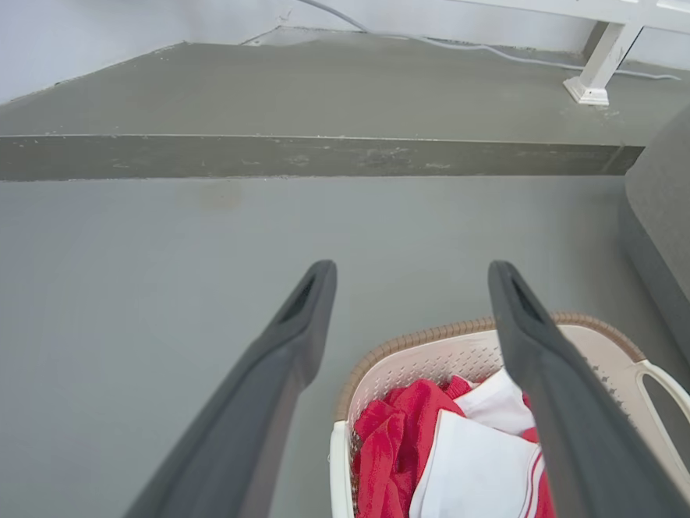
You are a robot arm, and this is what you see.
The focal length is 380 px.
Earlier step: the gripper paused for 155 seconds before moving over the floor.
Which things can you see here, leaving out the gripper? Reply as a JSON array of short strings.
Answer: ["laundry basket", "red fabric", "white fabric", "grey floor", "raised grey ledge", "white cable", "white furniture leg", "grey object at the right edge"]
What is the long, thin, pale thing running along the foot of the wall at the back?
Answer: A cable
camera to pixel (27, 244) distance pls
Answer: around 51.6 centimetres
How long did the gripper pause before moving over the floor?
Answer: 155 seconds
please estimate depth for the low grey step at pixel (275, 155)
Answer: around 56.8 centimetres
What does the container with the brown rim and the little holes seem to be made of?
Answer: It seems to be made of plastic.
